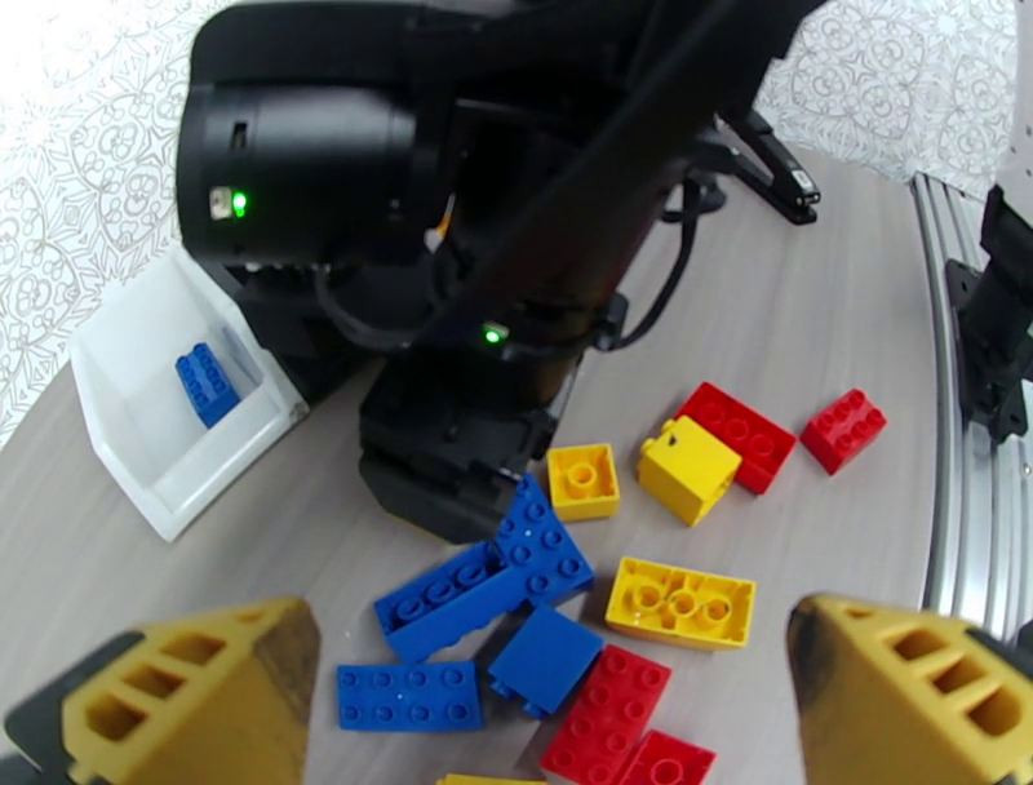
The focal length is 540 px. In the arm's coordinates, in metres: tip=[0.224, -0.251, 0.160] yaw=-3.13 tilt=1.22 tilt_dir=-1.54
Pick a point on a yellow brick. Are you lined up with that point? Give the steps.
Yellow brick: at (661, 603)
Where the gripper would land if it went straight down: (562, 708)
Offset right in the image ≈ 0.045 m
Offset up in the image ≈ 0.047 m
Image right, in the arm's axes = (cos(yaw), sin(yaw)) = (cos(-3.13), sin(-3.13)) = (-1.000, -0.012)
Image up, in the arm's axes = (-sin(yaw), cos(yaw)) = (0.012, -1.000)
Move = offset right * image right + offset up * image up = 0.045 * (-1.000, -0.012) + 0.047 * (0.012, -1.000) = (-0.044, -0.048) m
New position = tip + move = (0.224, -0.251) + (-0.044, -0.048) = (0.180, -0.299) m
Distance to move = sqrt((-0.044)^2 + (-0.048)^2) = 0.065 m
Lined up (within 0.02 m)? 0.065 >= 0.02, so no
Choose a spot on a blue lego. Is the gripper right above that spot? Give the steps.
Blue lego: at (393, 699)
Where the gripper would land if it went straight down: (562, 708)
Offset right in the image ≈ -0.072 m
Offset up in the image ≈ 0.003 m
Image right, in the arm's axes = (cos(yaw), sin(yaw)) = (cos(-3.13), sin(-3.13)) = (-1.000, -0.012)
Image up, in the arm's axes = (-sin(yaw), cos(yaw)) = (0.012, -1.000)
Move = offset right * image right + offset up * image up = -0.072 * (-1.000, -0.012) + 0.003 * (0.012, -1.000) = (0.072, -0.002) m
New position = tip + move = (0.224, -0.251) + (0.072, -0.002) = (0.296, -0.253) m
Distance to move = sqrt(0.072^2 + (-0.002)^2) = 0.072 m
Lined up (within 0.02 m)? 0.072 >= 0.02, so no
